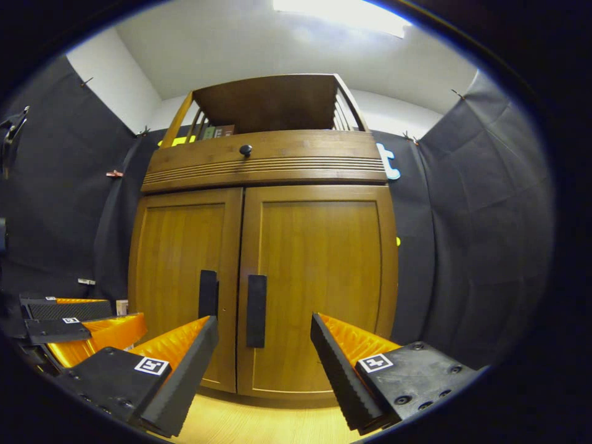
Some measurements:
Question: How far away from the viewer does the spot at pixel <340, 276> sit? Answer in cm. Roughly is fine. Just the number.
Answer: 31

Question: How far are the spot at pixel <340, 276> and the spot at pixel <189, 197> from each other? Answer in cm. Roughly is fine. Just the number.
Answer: 34

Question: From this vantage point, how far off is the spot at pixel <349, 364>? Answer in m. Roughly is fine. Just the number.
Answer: 0.07

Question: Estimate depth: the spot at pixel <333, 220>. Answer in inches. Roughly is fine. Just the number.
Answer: 13

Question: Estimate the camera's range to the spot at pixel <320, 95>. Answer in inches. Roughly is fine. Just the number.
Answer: 26

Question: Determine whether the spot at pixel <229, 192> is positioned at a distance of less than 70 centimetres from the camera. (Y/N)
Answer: Y.

